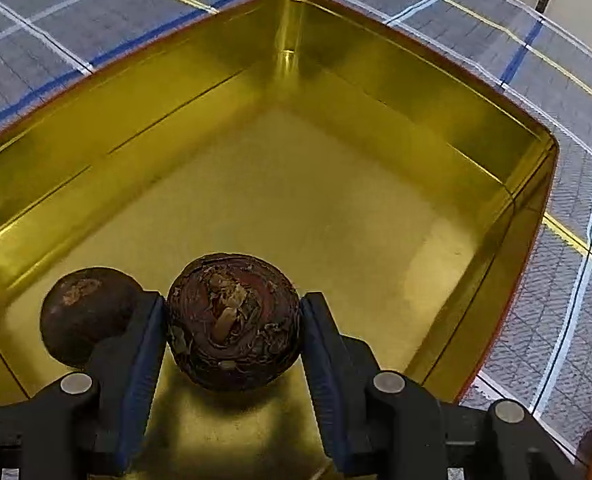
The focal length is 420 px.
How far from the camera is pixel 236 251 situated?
17.5 cm

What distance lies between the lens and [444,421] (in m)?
0.076

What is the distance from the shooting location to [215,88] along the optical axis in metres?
0.222

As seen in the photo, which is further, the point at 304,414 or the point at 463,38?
the point at 463,38

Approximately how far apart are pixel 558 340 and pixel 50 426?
209 mm

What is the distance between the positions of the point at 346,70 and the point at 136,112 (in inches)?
5.01

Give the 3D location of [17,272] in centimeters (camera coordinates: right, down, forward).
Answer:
(-11.7, 1.7, 14.9)

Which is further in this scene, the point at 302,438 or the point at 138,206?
the point at 138,206

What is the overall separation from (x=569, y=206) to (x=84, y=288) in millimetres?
265

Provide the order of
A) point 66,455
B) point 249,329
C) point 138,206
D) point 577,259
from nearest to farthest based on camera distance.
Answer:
1. point 66,455
2. point 249,329
3. point 138,206
4. point 577,259

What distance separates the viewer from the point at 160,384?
0.141 metres

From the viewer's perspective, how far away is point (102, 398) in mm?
71

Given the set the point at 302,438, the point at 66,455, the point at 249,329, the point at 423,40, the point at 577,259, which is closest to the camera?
the point at 66,455

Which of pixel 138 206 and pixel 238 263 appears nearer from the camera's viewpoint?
pixel 238 263

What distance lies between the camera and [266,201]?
0.190 m

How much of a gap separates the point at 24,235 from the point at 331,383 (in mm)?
150

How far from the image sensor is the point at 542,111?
27.4cm

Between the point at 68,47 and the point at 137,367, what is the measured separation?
253 millimetres

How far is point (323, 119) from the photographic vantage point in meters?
0.225

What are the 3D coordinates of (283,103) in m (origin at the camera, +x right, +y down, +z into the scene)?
(-0.006, -0.076, 0.226)

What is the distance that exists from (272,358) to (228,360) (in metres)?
0.012

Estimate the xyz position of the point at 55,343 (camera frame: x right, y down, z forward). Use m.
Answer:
(-0.077, 0.036, 0.118)

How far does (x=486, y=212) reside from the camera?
0.208 metres
